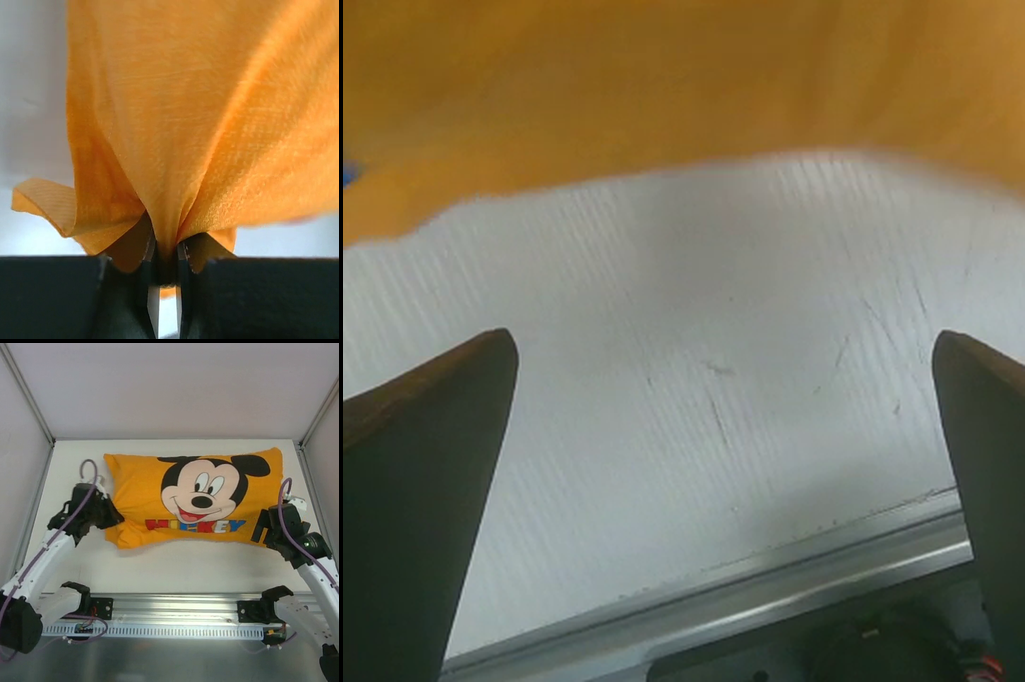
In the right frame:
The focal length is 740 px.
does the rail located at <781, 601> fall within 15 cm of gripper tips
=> No.
